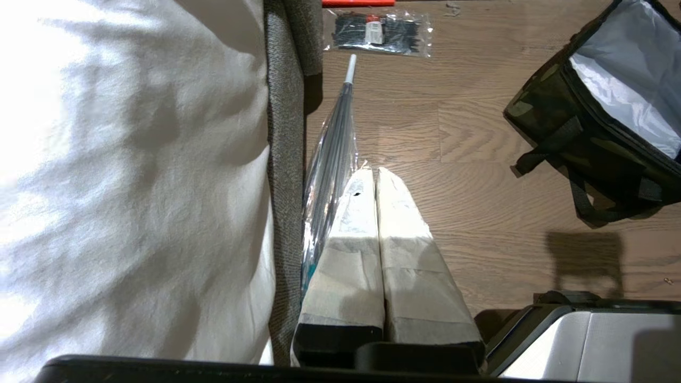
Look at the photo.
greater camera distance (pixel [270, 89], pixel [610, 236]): Pixel [610, 236]
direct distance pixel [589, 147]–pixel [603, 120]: 6.5 cm
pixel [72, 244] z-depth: 12.0 cm
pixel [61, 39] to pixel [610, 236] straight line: 74.9 cm
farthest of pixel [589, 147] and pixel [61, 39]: Pixel [589, 147]
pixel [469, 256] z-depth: 59.1 cm
